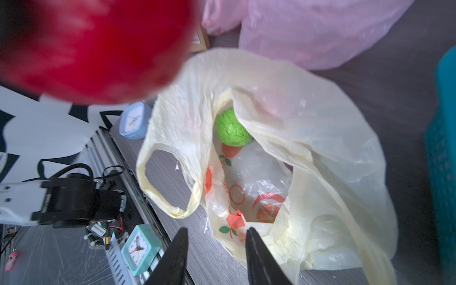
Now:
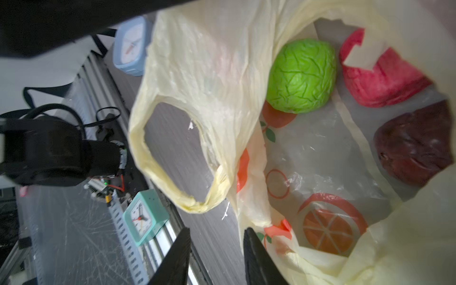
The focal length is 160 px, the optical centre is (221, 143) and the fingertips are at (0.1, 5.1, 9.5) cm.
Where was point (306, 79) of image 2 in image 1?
[235, 126]
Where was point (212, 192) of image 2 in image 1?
[191, 201]
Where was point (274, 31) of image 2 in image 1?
[211, 106]
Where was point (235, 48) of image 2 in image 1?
[194, 116]
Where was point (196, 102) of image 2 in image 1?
[176, 144]
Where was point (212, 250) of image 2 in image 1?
[198, 263]
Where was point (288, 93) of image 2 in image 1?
[228, 134]
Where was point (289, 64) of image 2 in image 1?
[225, 120]
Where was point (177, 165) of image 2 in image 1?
[168, 196]
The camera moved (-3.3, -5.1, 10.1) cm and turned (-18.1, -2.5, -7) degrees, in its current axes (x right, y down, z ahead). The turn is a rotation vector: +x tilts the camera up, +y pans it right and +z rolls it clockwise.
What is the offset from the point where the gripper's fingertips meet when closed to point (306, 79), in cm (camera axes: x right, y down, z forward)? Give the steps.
In image 1: (235, 126)
Lens distortion: small
Corrected for the turn = (235, 126) rotated by (18.1, 2.5, 7) degrees = (249, 74)
Parallax in x = 249 - 306 = -57 px
Pixels from centre = 249 - 221 = 28 px
Depth = (focal length * move right - pixels from centre * move ahead) / parallax = (160 * (-3.3) - 28 * 10.1) / (-57) = (-528 - 282.8) / (-57) = -810.8 / (-57) = 14.2 cm
Right of the camera: about 7.5 cm
Down from the camera: about -5.3 cm
Offset = (right, down, depth) - fingertips = (7.5, -5.3, 14.2) - (0.1, 5.1, 9.5) = (7.4, -10.4, 4.7) cm
Between the fingers? no
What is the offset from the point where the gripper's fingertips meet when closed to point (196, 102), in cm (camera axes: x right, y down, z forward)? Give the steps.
In image 1: (176, 144)
Lens distortion: small, but non-square pixels can throw off triangulation
Depth: about 12.3 cm
Right of the camera: about -1.9 cm
Down from the camera: about -3.0 cm
Offset = (right, down, depth) - fingertips = (-1.9, -3.0, 12.3) - (0.1, 5.1, 9.5) = (-2.0, -8.1, 2.8) cm
Between the fingers? no
